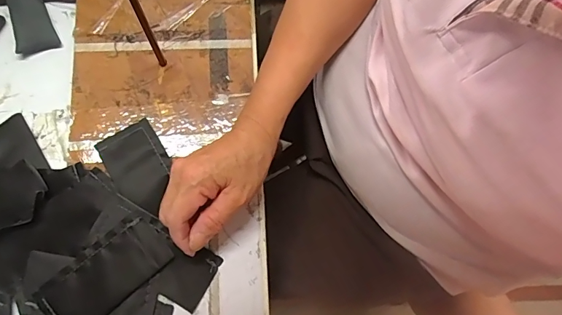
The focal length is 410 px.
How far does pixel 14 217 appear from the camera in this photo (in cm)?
33.9

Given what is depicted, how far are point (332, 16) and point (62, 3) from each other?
28.4 centimetres

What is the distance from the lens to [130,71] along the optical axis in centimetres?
39.2

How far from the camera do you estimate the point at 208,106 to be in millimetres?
397

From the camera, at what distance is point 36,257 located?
0.34 meters

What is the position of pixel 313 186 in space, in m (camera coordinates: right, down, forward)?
(0.037, 0.035, 0.497)

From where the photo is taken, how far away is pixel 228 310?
1.196ft

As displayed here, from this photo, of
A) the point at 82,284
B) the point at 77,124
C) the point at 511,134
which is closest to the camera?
the point at 511,134

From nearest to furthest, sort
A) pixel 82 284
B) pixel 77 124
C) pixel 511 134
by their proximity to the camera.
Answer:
pixel 511 134 < pixel 82 284 < pixel 77 124

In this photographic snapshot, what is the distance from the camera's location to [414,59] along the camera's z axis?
26.3cm

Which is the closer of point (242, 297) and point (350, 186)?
point (242, 297)

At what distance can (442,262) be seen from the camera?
39.5 centimetres

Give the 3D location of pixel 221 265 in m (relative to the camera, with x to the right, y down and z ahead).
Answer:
(-0.055, 0.099, 0.371)

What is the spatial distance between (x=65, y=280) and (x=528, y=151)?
354 mm

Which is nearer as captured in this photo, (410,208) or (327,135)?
(410,208)

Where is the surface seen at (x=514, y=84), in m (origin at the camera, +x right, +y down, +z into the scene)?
(0.116, -0.037, 0.220)

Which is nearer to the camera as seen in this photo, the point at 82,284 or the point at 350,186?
the point at 82,284

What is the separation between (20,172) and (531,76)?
39.4 centimetres

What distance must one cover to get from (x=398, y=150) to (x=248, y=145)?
126 mm

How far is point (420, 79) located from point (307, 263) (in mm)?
285

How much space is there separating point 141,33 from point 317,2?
17.9cm

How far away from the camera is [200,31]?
0.41 meters

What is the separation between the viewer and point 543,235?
0.785 feet
